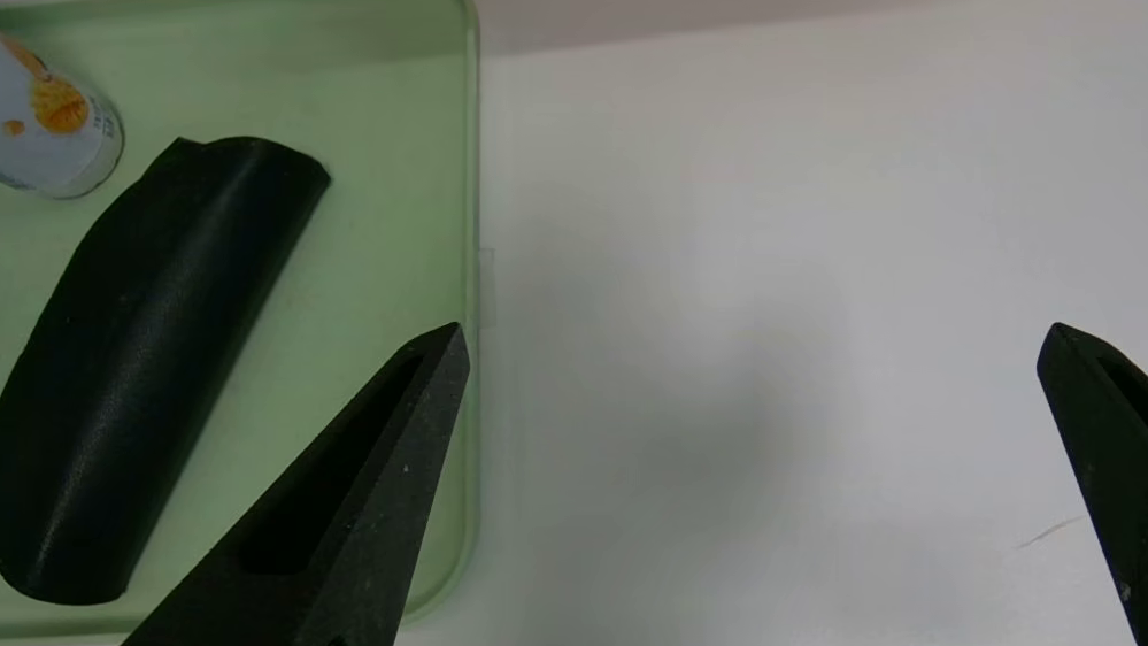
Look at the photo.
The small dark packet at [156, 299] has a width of 6.7 centimeters.
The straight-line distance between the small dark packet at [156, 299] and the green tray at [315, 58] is 12.8 centimeters.
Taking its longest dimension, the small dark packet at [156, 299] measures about 16.8 centimeters.
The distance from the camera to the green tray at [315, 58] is 31.8 centimeters.
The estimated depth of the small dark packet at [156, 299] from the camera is 25.8 centimeters.
